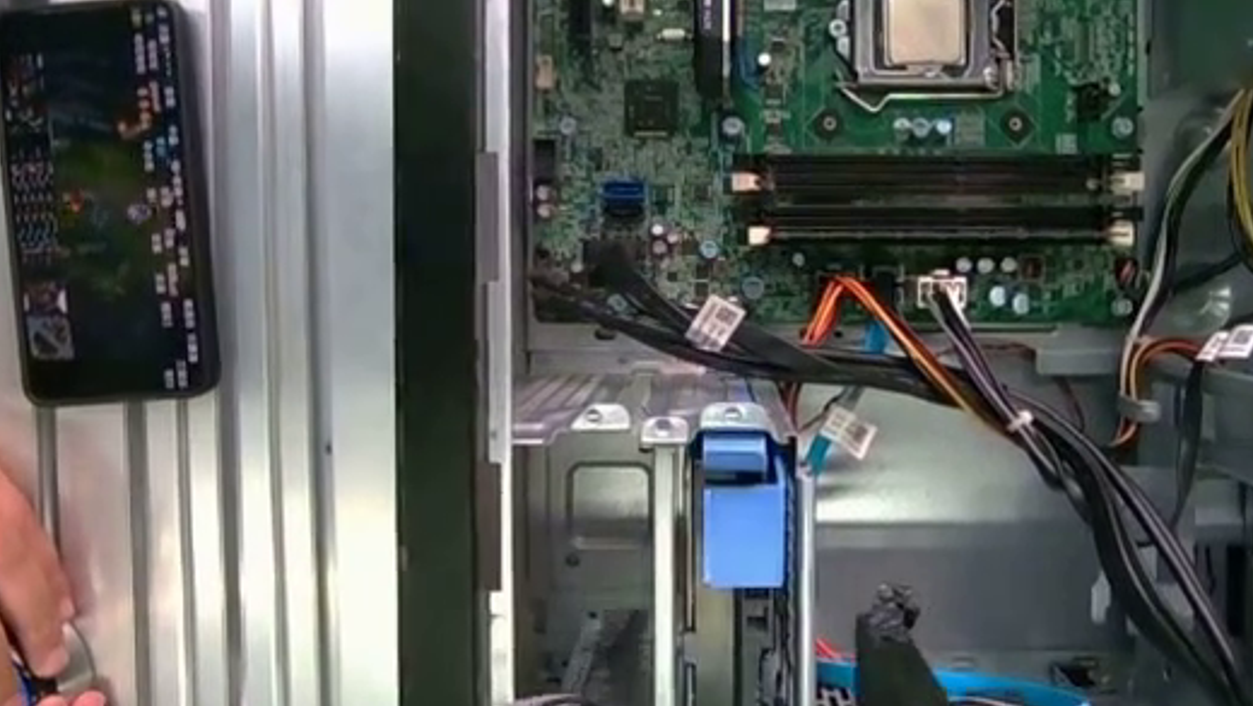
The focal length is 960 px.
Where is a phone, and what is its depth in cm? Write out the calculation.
Pixel: (95, 75)
Endpoints: (89, 4), (124, 400)
Size in the image = √((124 - 89)² + (400 - 4)²) = 398 px
Actual size ≈ 16.4 cm
Distance from the camera = focal length · actual size / size in the image = 960 · 16.4 / 398 = 39.6 cm
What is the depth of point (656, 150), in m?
0.383
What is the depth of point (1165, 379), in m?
0.358
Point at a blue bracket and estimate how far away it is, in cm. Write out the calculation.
Pixel: (748, 485)
Endpoints: (742, 433), (748, 587)
Size in the image = √((748 - 742)² + (587 - 433)²) = 154 px
Actual size ≈ 4.0 cm
Distance from the camera = focal length · actual size / size in the image = 960 · 4.0 / 154 = 24.9 cm
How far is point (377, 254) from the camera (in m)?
0.403
